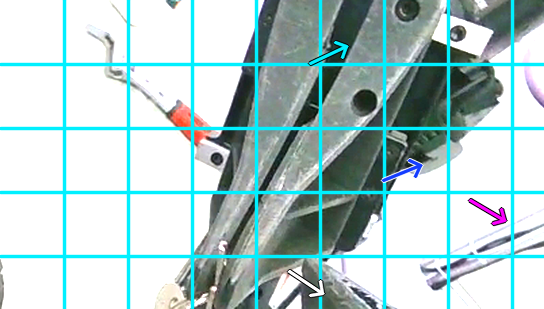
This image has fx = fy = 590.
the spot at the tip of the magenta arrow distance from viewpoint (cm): 82
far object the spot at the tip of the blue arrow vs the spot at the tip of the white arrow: spot at the tip of the blue arrow
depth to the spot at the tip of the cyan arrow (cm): 21
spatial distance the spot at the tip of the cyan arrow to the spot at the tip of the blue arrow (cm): 16
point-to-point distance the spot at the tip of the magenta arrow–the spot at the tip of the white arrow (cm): 76
